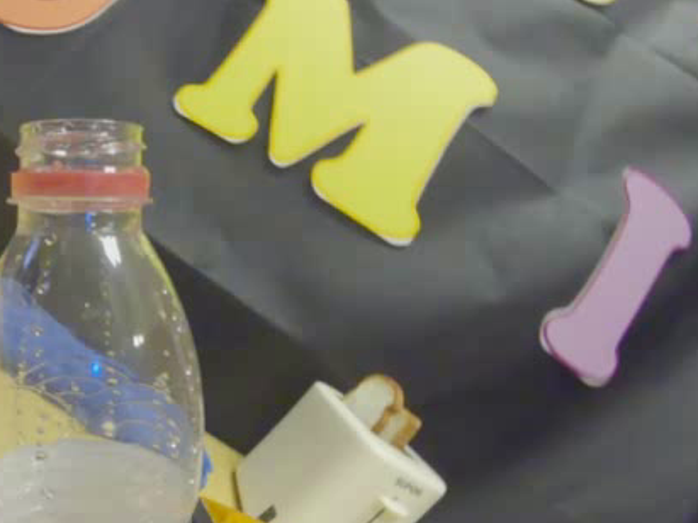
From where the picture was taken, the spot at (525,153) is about 743 mm away.
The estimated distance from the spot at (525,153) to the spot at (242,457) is 606 mm.
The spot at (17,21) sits 668 mm from the camera.
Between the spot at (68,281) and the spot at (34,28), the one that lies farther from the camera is the spot at (34,28).
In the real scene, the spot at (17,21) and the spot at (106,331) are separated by 853 mm, point to point.
